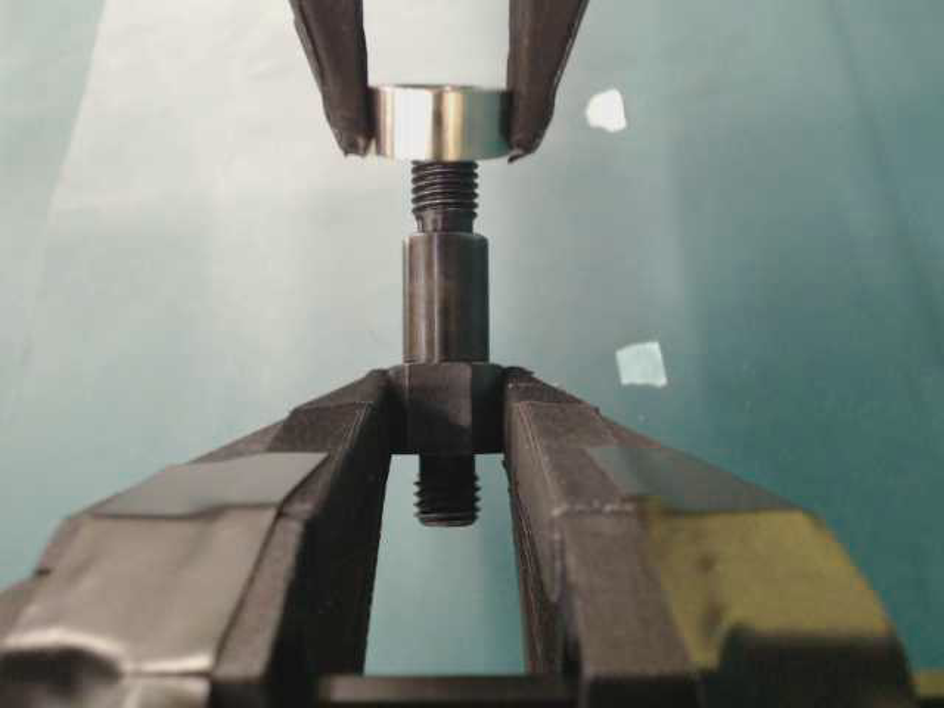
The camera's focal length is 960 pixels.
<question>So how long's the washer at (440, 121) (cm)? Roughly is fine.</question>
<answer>It comes to about 2 cm.</answer>
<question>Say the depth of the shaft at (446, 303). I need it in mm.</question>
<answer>Roughly 131 mm from the viewpoint.</answer>
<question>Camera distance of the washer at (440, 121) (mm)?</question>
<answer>Approximately 128 mm.</answer>
